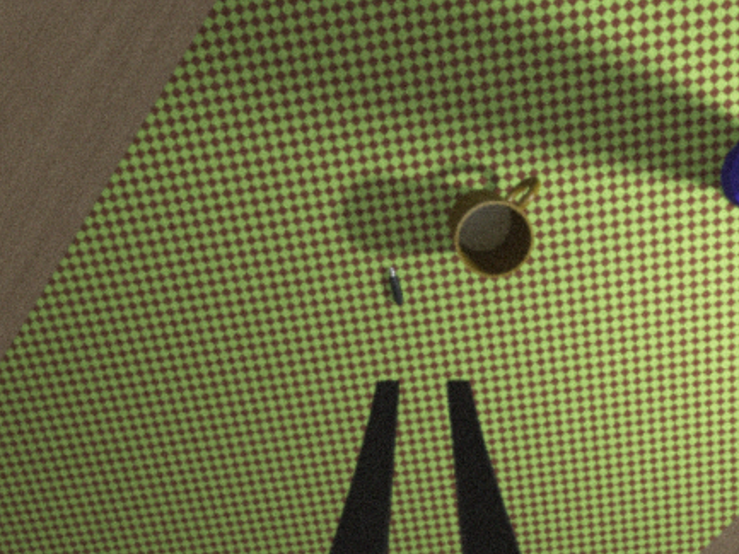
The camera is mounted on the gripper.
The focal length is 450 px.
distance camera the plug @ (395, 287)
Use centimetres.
53.1 cm.
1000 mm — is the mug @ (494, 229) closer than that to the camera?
Yes.
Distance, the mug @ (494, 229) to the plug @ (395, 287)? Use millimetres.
135 mm.
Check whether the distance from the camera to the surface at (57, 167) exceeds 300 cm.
No.
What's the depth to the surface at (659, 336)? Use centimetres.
52.3 cm.
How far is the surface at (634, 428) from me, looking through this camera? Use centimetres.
56.4 cm.
